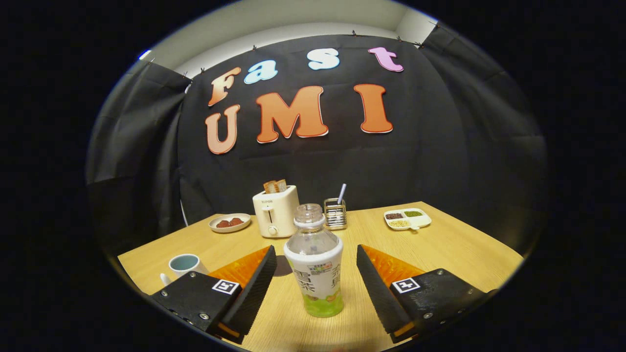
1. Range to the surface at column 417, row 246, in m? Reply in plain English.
About 0.289 m.
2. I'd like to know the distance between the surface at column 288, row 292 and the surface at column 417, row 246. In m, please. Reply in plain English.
It comes to 0.297 m.
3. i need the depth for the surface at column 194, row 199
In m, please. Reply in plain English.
Somewhere near 0.768 m.
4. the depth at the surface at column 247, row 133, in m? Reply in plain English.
About 0.685 m from the camera.
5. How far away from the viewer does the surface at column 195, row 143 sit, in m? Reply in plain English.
0.740 m from the camera.
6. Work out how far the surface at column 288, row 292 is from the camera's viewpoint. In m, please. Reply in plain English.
I'd estimate 0.216 m.
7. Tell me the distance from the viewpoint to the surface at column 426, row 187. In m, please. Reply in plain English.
The surface at column 426, row 187 sits about 0.609 m away.
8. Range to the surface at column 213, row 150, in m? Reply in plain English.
0.731 m, roughly.
